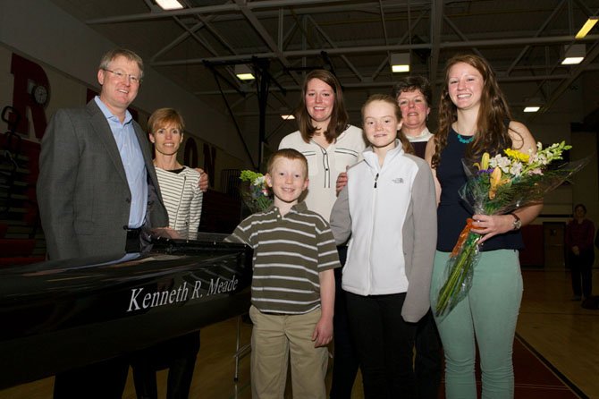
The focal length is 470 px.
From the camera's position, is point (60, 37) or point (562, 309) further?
point (60, 37)

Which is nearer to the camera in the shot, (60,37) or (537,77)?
(60,37)

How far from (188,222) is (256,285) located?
3.25 ft

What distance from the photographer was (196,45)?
39.6ft

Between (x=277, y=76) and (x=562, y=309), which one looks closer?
(x=562, y=309)

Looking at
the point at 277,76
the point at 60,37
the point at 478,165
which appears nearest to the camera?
the point at 478,165

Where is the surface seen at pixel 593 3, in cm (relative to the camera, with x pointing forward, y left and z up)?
(947, -593, 396)

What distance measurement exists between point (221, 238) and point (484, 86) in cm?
111

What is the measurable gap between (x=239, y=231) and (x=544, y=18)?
11.8m

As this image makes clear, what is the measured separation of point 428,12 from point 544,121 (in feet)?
22.9

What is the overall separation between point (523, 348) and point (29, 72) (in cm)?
751

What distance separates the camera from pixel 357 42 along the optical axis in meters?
12.1

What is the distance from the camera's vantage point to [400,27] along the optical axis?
36.9 ft

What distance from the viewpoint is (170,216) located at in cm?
242

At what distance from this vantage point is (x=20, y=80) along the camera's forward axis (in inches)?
273

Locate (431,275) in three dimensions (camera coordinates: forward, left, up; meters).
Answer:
(1.60, -0.45, -0.26)

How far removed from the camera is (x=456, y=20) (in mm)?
10969

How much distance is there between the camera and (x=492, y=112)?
164cm

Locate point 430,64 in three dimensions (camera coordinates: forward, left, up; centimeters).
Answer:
(1051, -294, 302)

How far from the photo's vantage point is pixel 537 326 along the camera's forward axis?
5035 millimetres

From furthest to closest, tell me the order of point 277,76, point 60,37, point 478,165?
point 277,76 > point 60,37 > point 478,165

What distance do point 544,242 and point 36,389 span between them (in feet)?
49.5

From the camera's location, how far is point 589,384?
9.84 feet
